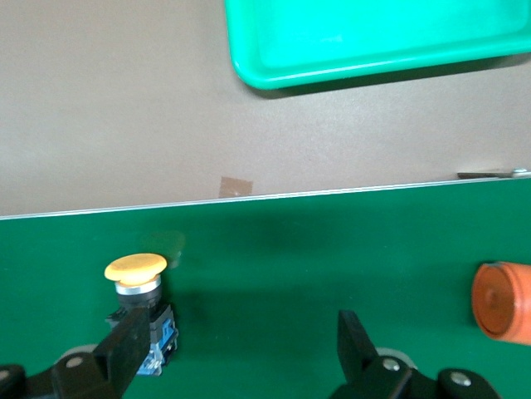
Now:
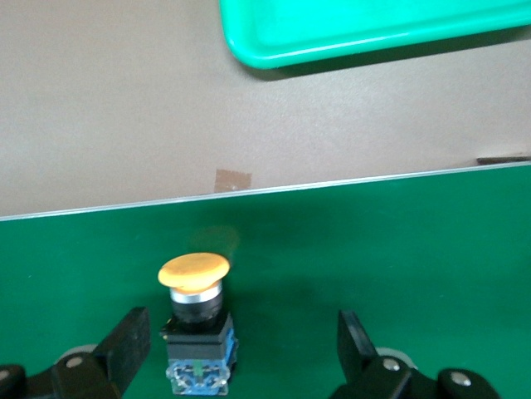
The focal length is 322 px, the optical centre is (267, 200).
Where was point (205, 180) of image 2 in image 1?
[211, 186]
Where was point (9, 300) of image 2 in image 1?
[37, 286]
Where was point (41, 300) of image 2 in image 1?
[65, 287]
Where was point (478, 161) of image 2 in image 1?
[457, 176]
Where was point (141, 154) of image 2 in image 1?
[154, 161]
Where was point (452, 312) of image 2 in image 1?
[424, 309]
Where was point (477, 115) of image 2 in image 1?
[457, 134]
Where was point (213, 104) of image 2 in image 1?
[220, 118]
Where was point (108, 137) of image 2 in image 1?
[125, 145]
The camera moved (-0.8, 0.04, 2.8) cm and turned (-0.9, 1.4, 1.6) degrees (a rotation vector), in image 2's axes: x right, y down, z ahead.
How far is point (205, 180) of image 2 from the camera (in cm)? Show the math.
In image 1: (211, 186)
Lens distortion: small
Corrected for the turn = (211, 186) rotated by (0.9, -1.4, -1.6) degrees = (202, 183)
Disparity in x = 202 - 205 = -3 px, too small to triangulate
Depth ≈ 26.4 cm
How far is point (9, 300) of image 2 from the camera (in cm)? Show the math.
In image 1: (37, 286)
Lens distortion: small
Corrected for the turn = (37, 286) rotated by (0.9, -1.4, -1.6) degrees = (28, 289)
Disparity in x = 28 - 9 = 19 px
Pixels from centre = 28 - 267 = -239 px
Depth = (focal length × move right - pixels from centre × move ahead) / disparity = (322 × (-0.8) - (-239) × 2.8) / 19 = (-257.6 - (-669.2)) / 19 = 411.6 / 19 = 21.7 cm
